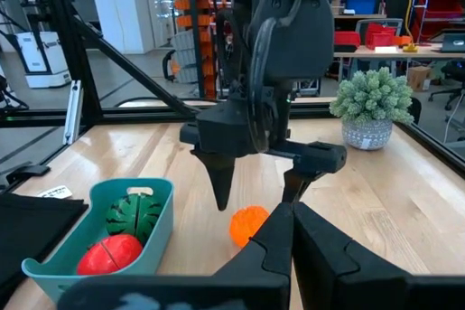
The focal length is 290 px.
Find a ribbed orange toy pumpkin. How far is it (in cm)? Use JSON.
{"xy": [248, 218], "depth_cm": 33.1}
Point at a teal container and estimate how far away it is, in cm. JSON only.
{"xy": [114, 188], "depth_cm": 36.6}
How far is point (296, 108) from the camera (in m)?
0.733
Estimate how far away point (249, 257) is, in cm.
6.4
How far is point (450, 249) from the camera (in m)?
0.336
